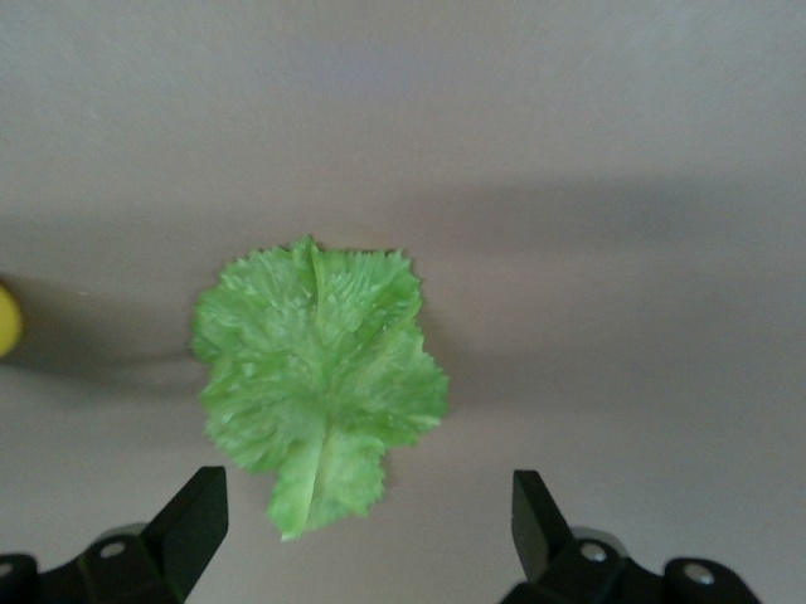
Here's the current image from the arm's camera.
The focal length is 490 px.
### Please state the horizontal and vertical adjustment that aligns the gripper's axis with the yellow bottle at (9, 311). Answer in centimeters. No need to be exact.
It's 17 centimeters left and 5 centimeters up.

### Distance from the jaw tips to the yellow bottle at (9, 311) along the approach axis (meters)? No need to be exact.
Roughly 0.06 meters.

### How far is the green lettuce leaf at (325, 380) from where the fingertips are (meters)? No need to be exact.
Something like 0.07 meters.

